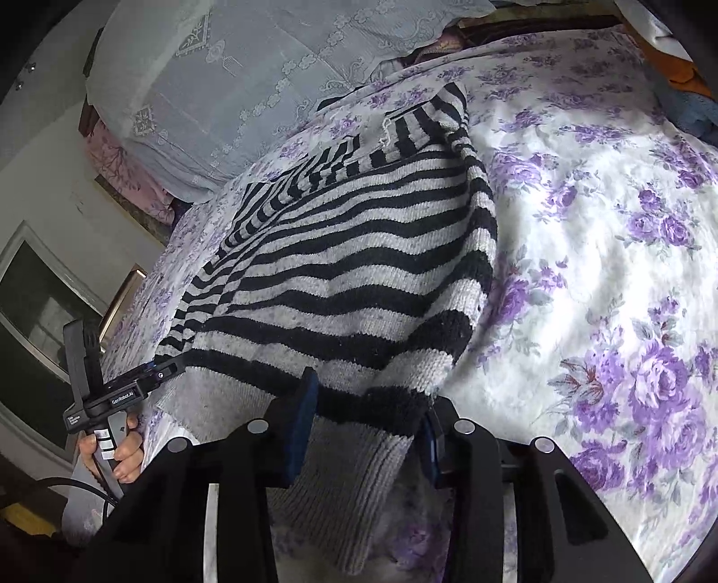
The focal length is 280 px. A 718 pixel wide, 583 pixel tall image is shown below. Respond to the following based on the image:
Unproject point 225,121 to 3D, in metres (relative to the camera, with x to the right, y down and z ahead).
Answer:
(-0.465, -0.630, 0.708)

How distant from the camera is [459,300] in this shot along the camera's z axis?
0.329ft

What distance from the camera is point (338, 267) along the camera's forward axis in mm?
169

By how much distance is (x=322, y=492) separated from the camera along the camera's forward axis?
0.089 meters

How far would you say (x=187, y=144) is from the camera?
30.78 inches

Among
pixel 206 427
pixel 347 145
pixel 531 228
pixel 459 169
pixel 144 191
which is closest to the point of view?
pixel 531 228

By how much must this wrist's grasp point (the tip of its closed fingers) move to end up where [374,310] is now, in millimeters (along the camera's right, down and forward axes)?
(5, -34, 2)

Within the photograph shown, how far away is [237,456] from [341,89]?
0.829m

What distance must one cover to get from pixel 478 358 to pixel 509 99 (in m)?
0.291

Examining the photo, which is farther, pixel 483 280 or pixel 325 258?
pixel 325 258

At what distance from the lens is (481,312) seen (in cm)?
10.4

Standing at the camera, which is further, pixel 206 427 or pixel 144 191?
pixel 144 191

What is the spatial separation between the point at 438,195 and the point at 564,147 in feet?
0.336

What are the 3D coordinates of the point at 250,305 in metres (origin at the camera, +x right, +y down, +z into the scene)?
(-0.086, 0.000, 0.202)

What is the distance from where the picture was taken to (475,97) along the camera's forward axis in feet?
0.844

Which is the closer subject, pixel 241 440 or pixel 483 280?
pixel 241 440

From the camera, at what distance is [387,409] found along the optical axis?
9.4cm

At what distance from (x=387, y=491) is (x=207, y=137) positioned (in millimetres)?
1119

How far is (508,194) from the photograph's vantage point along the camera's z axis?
129 mm

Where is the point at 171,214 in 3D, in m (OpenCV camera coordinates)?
(-1.134, -0.543, 1.300)

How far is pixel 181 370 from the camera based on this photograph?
0.762 feet

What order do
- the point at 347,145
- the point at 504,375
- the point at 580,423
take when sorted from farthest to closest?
the point at 347,145
the point at 504,375
the point at 580,423

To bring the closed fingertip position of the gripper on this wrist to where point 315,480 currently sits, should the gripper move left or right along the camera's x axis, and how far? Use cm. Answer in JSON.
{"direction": "left", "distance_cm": 2.0}

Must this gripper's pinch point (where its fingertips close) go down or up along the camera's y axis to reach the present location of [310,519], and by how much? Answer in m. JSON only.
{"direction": "down", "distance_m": 0.049}

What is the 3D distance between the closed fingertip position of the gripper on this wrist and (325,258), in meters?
0.091

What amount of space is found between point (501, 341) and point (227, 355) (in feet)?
0.513

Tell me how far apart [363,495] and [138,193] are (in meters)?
1.929
